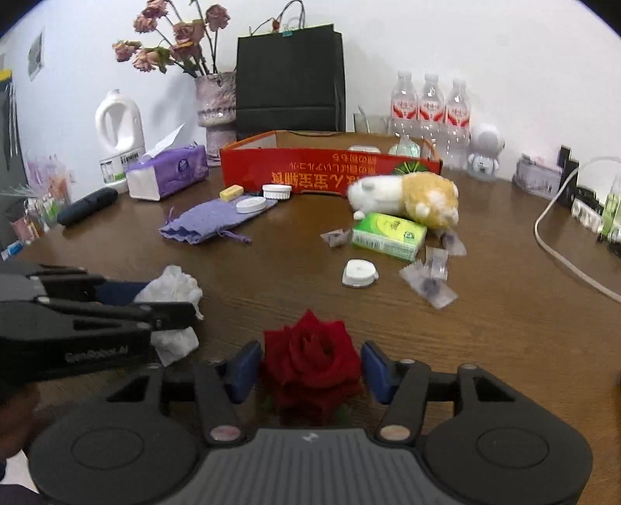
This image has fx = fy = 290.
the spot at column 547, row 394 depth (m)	0.136
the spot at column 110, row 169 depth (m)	0.481
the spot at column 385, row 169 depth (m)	0.359
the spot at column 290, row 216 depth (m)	0.355
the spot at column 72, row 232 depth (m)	0.378
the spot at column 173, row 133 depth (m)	0.451
